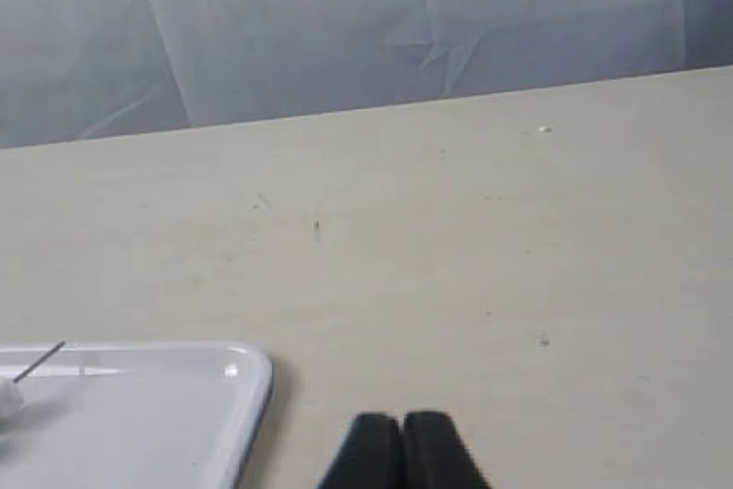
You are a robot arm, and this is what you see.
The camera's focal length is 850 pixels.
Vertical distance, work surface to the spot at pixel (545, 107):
0 centimeters
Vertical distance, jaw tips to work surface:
18 centimeters
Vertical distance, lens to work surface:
27 centimeters
